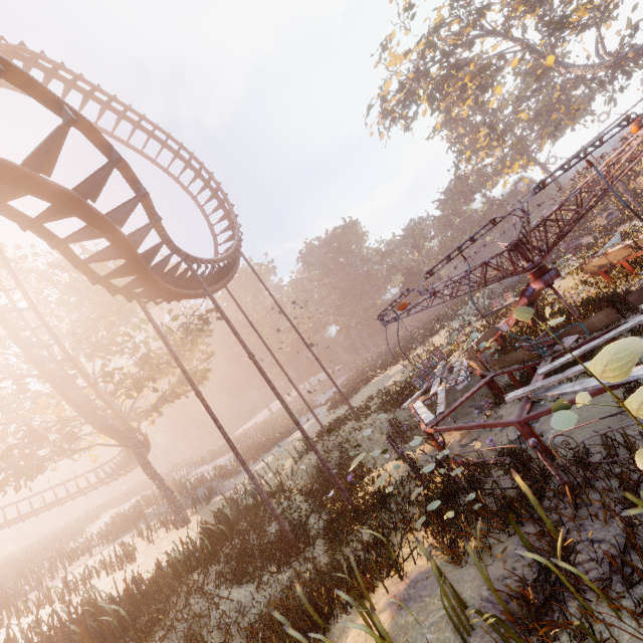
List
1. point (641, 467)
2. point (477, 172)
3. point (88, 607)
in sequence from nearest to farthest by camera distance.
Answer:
1. point (641, 467)
2. point (88, 607)
3. point (477, 172)

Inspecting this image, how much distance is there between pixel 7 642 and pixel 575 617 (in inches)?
781

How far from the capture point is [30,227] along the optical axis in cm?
599

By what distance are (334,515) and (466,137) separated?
67.5 m

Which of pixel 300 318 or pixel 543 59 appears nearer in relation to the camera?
pixel 543 59

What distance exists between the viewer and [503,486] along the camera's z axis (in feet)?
21.4

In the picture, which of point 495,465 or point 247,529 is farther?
point 247,529

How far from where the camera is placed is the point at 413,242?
72.1 m

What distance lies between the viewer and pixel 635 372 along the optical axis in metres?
5.00

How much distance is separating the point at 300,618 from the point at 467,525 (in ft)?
12.9

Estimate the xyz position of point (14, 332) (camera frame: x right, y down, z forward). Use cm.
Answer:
(-1321, 45, 1384)

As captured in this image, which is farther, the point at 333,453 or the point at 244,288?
the point at 244,288

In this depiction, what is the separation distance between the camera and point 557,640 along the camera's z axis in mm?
3420

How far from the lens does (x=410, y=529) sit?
276 inches

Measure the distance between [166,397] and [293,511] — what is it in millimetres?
16818

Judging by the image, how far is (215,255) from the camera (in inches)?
798

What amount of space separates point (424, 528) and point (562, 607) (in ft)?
12.8

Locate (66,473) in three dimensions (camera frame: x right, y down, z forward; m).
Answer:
(-57.38, 34.29, 72.44)

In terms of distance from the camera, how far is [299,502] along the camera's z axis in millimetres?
11758

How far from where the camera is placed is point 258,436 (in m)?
45.1

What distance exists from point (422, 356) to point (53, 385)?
2219cm

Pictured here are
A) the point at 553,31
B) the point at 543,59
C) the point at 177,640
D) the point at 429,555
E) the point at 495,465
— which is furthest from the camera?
the point at 543,59

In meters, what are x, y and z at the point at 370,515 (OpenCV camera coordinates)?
(1.23, 4.89, 8.09)
